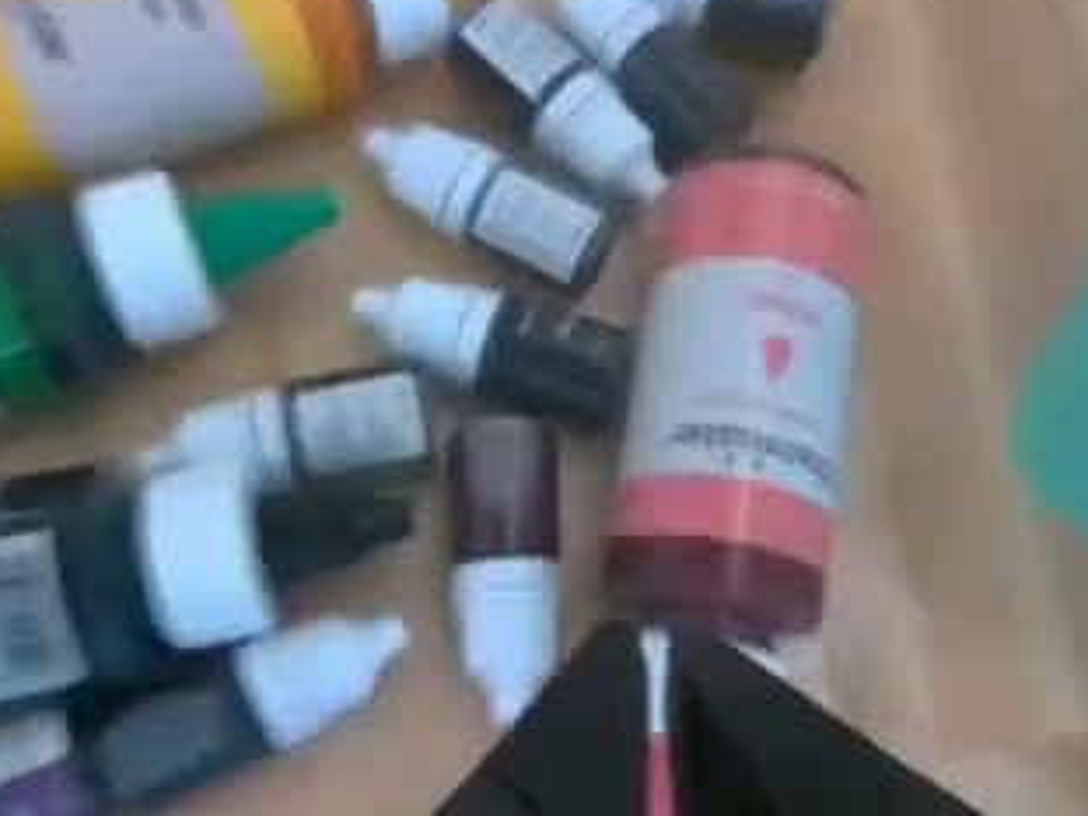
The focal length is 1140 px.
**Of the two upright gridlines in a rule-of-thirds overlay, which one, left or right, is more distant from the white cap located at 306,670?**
Right

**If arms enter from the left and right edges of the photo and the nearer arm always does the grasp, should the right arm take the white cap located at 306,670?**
No

